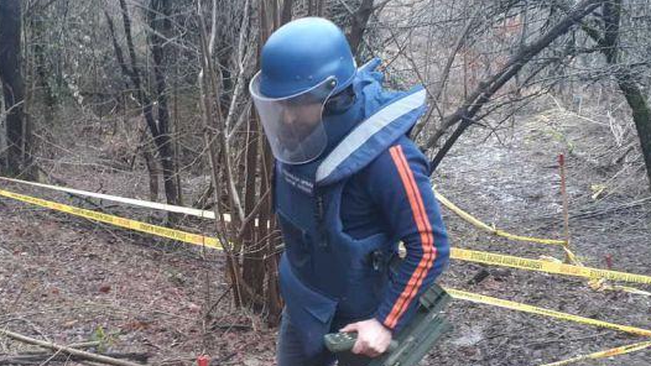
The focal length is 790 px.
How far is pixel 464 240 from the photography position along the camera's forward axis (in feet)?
33.8

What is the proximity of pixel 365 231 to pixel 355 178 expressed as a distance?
0.23m

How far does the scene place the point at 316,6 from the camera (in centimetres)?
569

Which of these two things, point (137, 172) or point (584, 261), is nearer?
point (584, 261)

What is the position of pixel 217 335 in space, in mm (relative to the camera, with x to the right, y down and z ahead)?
(-826, 1164, 5893)

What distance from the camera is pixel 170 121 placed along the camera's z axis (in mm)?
10114

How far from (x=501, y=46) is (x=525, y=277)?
2415 millimetres

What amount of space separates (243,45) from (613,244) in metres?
6.03

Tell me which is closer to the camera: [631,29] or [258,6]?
[258,6]

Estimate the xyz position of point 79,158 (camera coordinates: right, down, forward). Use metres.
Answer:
(-3.79, -0.38, 11.90)

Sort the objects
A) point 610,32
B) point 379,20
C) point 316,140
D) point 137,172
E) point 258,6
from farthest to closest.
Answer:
point 137,172 > point 610,32 > point 379,20 > point 258,6 > point 316,140

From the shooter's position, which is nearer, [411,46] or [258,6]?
[258,6]

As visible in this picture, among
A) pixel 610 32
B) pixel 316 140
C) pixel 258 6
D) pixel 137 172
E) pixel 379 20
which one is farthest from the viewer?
pixel 137 172

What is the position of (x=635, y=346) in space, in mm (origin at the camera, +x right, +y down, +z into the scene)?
(2264, 1212, 5961)

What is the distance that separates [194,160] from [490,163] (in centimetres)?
703

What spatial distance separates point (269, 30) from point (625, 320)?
152 inches

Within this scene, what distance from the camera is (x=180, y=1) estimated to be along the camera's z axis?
31.9 feet

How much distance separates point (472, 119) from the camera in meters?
6.83

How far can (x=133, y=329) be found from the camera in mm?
5930

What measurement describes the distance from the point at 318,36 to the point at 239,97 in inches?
124

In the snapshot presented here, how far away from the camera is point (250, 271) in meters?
6.07

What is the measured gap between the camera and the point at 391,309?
290 cm

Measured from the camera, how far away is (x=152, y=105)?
31.8 ft
